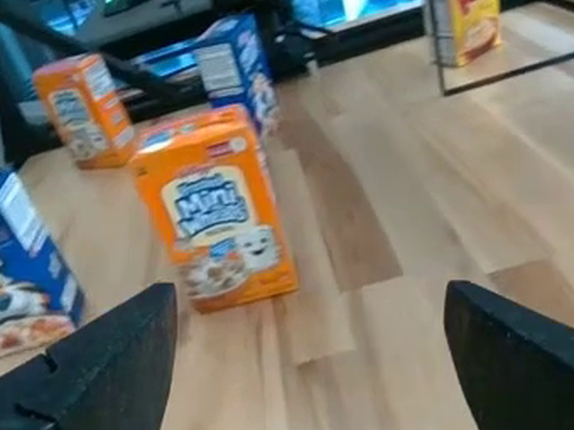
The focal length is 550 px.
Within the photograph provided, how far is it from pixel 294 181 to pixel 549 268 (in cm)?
23.2

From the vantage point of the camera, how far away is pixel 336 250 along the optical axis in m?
0.395

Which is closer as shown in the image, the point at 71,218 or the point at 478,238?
the point at 478,238

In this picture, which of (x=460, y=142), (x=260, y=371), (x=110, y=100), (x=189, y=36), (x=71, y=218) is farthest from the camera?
(x=189, y=36)

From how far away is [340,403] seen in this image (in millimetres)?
285

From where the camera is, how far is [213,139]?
0.305 meters

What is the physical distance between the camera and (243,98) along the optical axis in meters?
0.533

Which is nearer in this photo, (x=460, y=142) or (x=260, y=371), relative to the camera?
(x=260, y=371)

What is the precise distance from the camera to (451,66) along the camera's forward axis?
0.618 m

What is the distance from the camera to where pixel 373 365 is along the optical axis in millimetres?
301

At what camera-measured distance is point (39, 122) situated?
2.489ft

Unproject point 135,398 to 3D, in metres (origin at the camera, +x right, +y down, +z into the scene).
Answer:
(-0.023, 0.028, 0.082)

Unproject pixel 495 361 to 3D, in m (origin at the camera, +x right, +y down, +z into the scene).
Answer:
(0.032, 0.023, 0.087)

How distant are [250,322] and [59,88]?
390 millimetres

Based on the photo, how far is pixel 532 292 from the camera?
0.315 metres

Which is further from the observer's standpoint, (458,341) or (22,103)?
(22,103)

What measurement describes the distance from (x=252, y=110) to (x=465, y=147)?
20.5 cm

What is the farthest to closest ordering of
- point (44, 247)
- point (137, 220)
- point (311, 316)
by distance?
point (137, 220) → point (44, 247) → point (311, 316)

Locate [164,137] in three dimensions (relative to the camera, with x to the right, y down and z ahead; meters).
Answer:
(-0.071, -0.045, 0.317)

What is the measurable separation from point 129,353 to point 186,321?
0.300 metres

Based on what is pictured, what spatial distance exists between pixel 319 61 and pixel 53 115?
351 mm

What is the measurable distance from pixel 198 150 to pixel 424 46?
0.482 meters

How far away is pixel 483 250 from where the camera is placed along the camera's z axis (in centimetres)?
35.4
